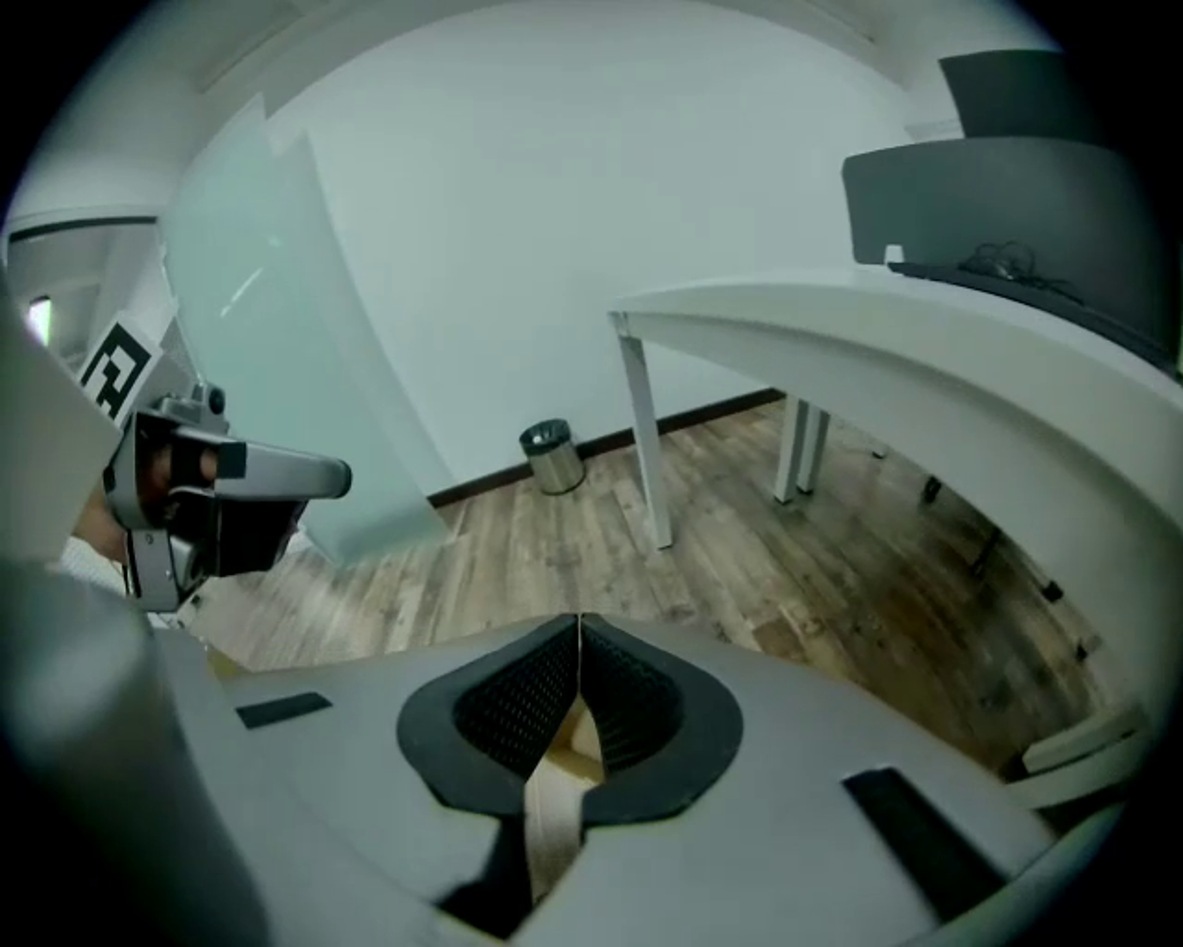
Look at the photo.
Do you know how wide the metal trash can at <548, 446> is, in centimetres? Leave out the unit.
20.8
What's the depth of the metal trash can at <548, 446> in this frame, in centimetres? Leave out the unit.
118.7
